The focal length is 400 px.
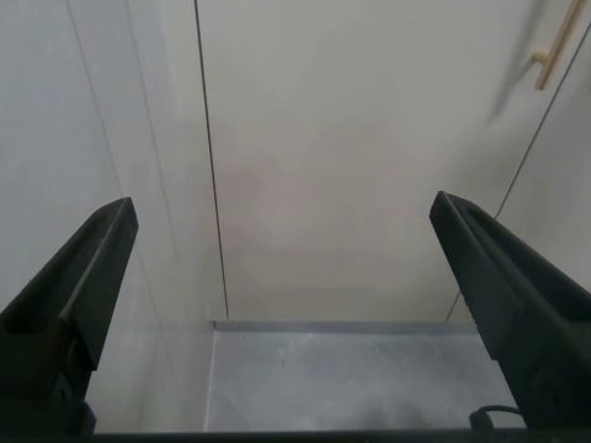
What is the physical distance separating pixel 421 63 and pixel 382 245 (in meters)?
0.265

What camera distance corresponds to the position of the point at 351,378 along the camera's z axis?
2.520 ft

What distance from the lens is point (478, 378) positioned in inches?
30.83

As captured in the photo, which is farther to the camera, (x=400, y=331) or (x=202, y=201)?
(x=400, y=331)

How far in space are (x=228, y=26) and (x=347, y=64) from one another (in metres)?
0.128

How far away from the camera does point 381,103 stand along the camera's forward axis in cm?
45.8

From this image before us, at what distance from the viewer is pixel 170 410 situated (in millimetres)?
451

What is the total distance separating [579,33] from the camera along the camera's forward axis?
0.436 metres

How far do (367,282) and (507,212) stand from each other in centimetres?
22.4

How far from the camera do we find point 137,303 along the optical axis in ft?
1.052

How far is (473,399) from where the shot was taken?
2.473ft

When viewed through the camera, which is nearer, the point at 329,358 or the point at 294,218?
the point at 294,218

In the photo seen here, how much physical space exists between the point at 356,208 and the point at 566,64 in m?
0.275

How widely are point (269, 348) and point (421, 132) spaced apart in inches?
20.36

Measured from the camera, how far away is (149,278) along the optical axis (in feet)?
1.139

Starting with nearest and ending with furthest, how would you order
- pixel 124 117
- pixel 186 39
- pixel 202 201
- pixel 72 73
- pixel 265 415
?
pixel 72 73 → pixel 124 117 → pixel 186 39 → pixel 202 201 → pixel 265 415

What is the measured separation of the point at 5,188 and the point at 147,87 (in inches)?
7.45

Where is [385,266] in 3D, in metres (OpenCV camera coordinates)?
(0.139, 0.070, 0.638)

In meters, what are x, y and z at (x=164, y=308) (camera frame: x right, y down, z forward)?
(-0.135, 0.089, 0.402)

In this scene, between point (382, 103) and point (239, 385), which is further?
point (239, 385)

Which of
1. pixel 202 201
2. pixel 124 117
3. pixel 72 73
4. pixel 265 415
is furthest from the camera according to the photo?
pixel 265 415

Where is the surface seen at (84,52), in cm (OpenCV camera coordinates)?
(-11.5, -9.3, 20.8)

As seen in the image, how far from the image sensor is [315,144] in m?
0.483
